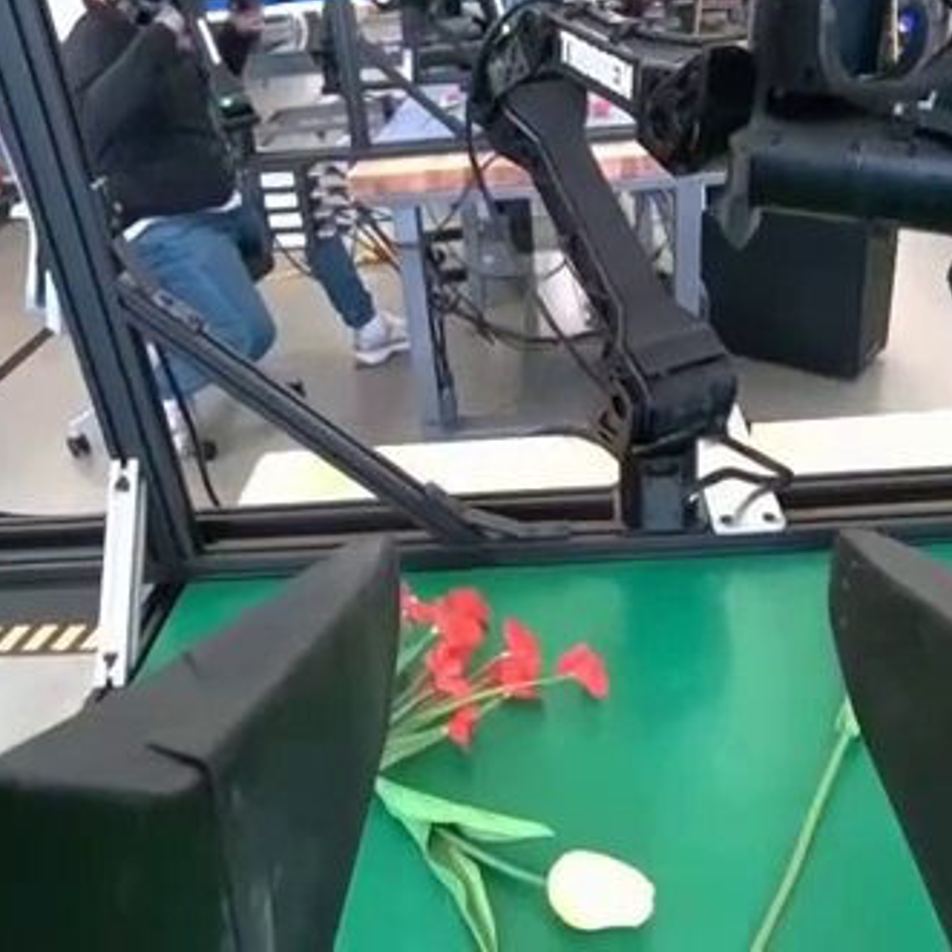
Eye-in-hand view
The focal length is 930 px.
Input: How far does the arm still need to advance before the fingertips are even with the green stem at 476,852? Give it in centimetres. A rough figure will do. Tell me briefly.
Output: 26 cm along the approach axis.
Input: Would the jaws have to travel up or down in the wrist-cam image to be aimed directly at the green stem at 476,852? Tell me briefly.
Output: Down in the wrist-cam view.
Input: How far are the fingers' ends from the yellow tulip at 596,890? Give it in centimetres. A rough figure will do. Tell me briefly.
Output: The gap is 37 cm.
Input: Which way must you shift to be aligned with the green stem at 476,852: left or right? Tell me briefly.
Output: Left, judging by the image.
